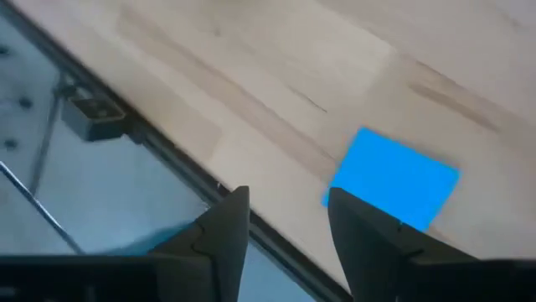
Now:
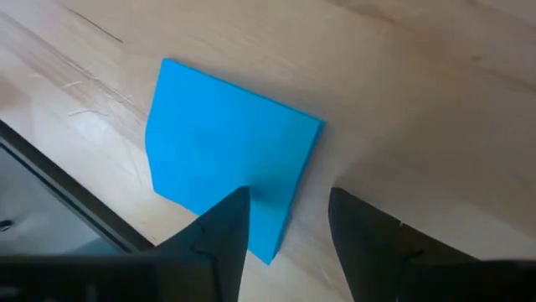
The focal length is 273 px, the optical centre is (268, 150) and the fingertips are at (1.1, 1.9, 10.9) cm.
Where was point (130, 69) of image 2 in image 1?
[331, 130]
